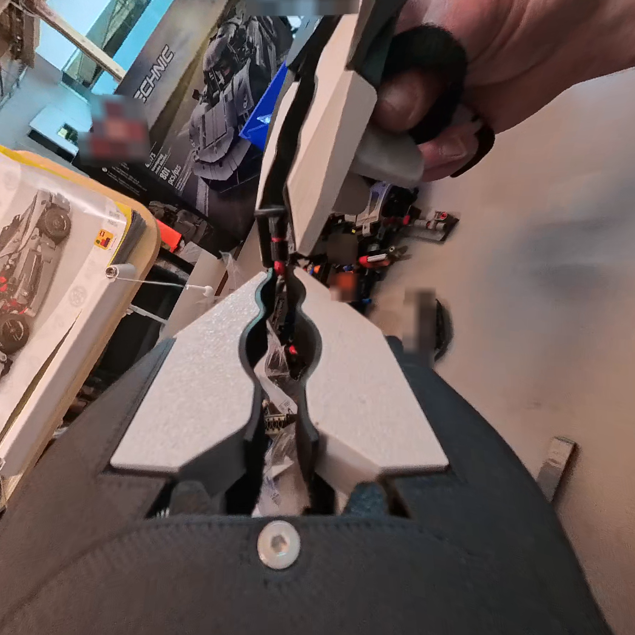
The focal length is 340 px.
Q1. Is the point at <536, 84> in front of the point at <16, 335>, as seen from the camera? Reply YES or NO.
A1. YES

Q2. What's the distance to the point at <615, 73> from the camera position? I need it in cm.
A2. 25.9 cm

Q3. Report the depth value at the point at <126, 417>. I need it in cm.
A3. 6.9 cm

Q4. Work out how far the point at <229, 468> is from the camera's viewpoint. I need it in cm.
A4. 6.9 cm

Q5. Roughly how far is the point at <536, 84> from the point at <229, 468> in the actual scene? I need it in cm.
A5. 22.6 cm

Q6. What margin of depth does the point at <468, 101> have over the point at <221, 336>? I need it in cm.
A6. 9.5 cm

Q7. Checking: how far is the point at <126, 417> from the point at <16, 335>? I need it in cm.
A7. 32.1 cm

